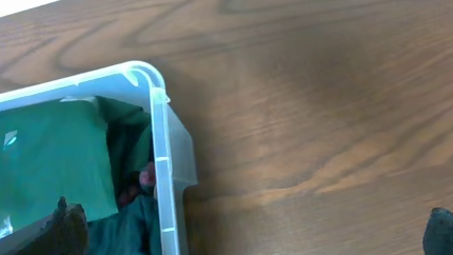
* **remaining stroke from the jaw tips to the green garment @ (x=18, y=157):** 16 cm
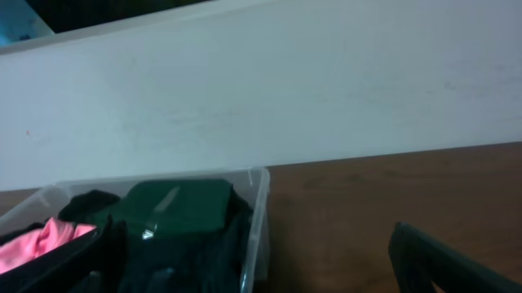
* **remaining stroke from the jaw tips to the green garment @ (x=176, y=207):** 19 cm
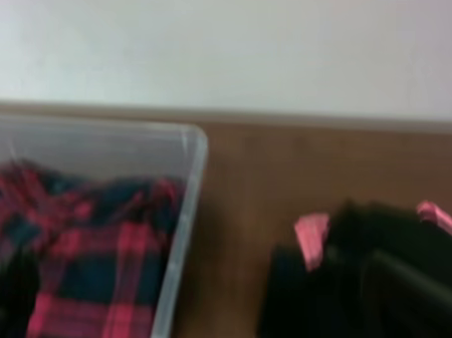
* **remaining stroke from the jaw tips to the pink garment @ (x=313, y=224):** 27 cm
